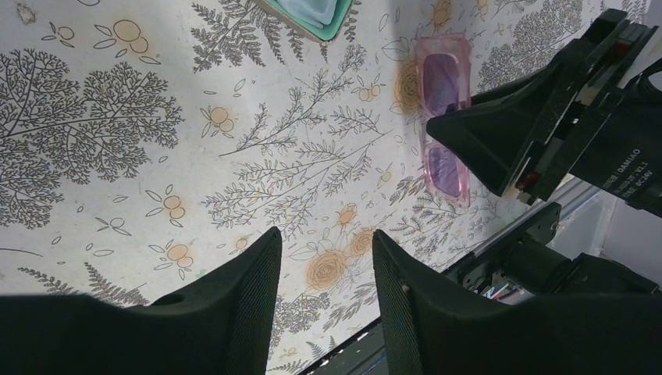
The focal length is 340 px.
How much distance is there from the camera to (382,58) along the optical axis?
9.53 inches

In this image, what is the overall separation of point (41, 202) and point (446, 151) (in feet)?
0.911

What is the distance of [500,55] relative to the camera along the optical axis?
30.4 centimetres

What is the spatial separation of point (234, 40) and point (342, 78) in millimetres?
76

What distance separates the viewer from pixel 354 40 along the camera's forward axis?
225mm

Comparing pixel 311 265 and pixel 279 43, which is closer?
pixel 279 43

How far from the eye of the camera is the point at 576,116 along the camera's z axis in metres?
0.183

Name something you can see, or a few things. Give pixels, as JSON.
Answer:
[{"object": "light blue cloth", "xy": [311, 8]}]

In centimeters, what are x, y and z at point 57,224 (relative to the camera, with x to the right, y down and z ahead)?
(-14.9, 1.8, 17.9)

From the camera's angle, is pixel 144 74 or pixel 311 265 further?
pixel 311 265

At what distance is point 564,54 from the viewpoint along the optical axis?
0.159 m

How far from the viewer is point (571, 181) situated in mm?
488

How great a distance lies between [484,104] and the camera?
0.735 feet

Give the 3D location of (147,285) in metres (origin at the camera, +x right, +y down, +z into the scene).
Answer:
(-0.122, 0.062, 0.219)

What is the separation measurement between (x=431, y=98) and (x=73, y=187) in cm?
24.9

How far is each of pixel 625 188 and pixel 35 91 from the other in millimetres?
298

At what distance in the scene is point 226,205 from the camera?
22.5 cm

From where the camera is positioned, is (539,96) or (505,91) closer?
(539,96)
